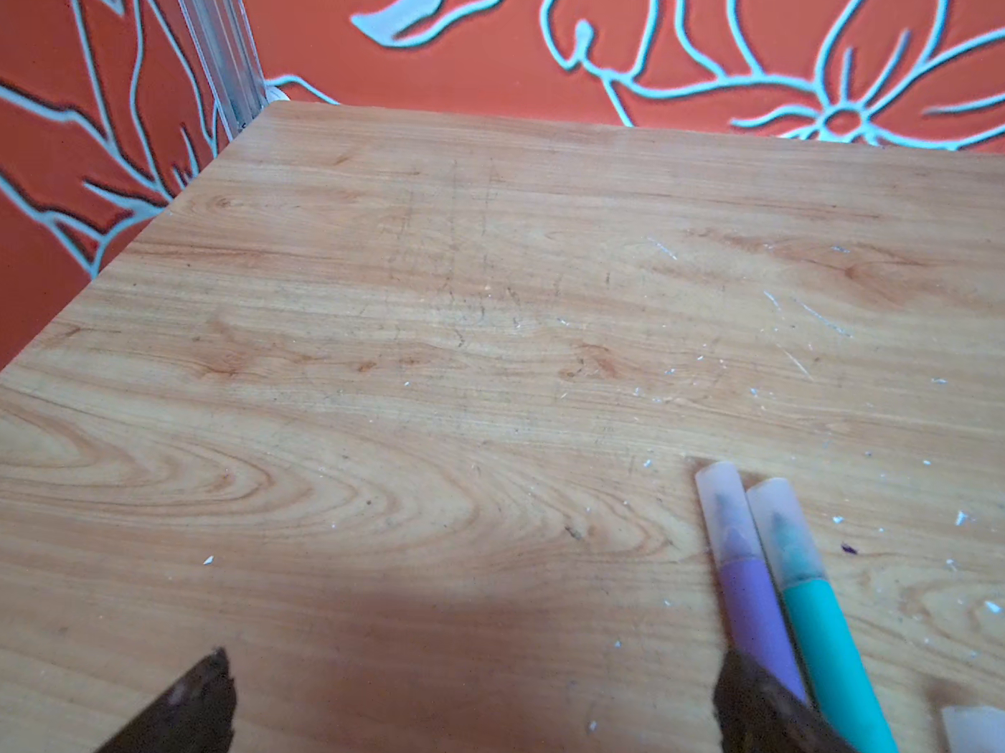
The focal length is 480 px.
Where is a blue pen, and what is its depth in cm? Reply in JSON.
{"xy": [839, 680], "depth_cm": 14.1}
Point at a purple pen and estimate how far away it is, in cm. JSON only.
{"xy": [758, 630], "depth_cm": 15.0}
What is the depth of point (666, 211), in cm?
31.2
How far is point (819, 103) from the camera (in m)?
0.376
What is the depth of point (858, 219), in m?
0.301
